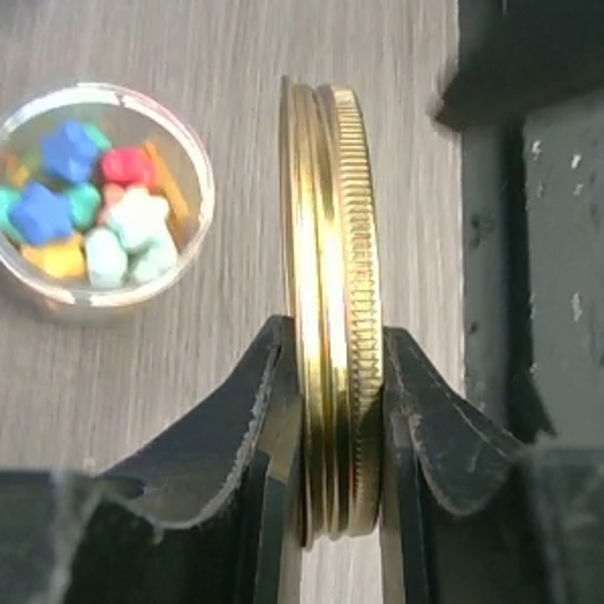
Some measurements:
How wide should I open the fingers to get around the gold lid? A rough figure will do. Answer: 12 millimetres
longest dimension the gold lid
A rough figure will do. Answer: 69 millimetres
